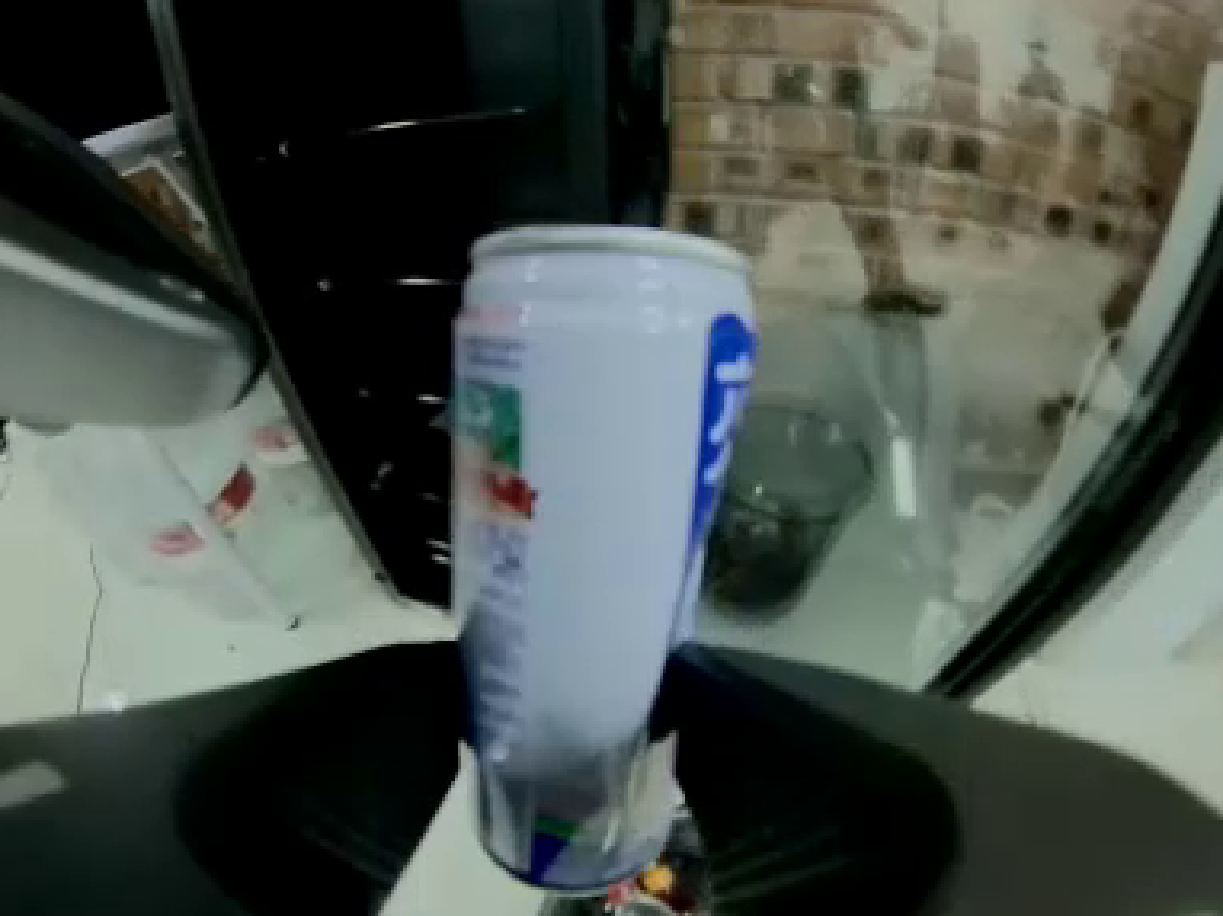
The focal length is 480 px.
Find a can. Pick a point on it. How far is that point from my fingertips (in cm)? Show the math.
Where the fingertips would meet: at (530, 651), depth ≈ 10.7 cm
Can: at (587, 549), depth ≈ 6.9 cm
Forward = object depth − fingertip depth = 6.9 − 10.7 = -3.8 cm
Right of the fingertips ≈ 1.1 cm
Down from the fingertips ≈ -3.5 cm
Straight-line distance = √(forward² + right² + down²) = √((-3.8)² + 1.1² + (-3.5)²) = 5.3 cm
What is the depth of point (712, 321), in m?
0.068
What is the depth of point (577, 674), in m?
0.073
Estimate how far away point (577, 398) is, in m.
0.066
